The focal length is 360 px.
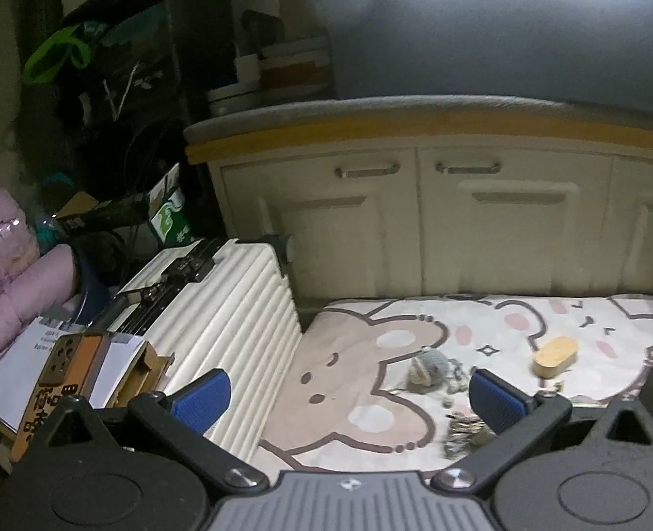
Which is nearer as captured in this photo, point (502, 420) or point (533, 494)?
point (533, 494)

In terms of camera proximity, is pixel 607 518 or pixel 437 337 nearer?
pixel 607 518

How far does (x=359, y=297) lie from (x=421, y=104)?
0.38 metres

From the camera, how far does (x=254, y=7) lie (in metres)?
0.69

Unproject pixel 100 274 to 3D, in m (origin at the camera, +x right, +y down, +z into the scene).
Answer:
(-0.505, 0.011, 0.693)

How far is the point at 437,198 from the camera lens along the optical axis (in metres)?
0.57

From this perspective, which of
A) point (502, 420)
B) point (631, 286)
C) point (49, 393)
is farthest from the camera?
point (631, 286)

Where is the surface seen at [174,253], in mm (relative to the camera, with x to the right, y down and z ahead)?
(-254, -23, 566)

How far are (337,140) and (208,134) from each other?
221 millimetres

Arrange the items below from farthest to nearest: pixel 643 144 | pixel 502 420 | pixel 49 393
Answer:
pixel 643 144 > pixel 49 393 > pixel 502 420

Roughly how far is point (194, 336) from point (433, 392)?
1.055ft

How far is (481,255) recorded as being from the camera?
601mm

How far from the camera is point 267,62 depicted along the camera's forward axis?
25.28 inches

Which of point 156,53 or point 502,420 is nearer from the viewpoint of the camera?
point 502,420

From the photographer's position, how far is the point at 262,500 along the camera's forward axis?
5.3 cm

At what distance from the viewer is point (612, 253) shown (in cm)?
52.3

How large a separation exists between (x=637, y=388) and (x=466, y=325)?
314mm

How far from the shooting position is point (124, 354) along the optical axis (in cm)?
29.6

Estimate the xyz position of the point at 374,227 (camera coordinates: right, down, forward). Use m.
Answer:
(0.083, -0.066, 0.623)

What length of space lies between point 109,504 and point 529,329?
24.33 inches

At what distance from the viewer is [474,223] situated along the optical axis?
57.4 cm

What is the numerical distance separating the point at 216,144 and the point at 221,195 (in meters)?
0.11

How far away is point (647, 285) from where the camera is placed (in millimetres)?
524
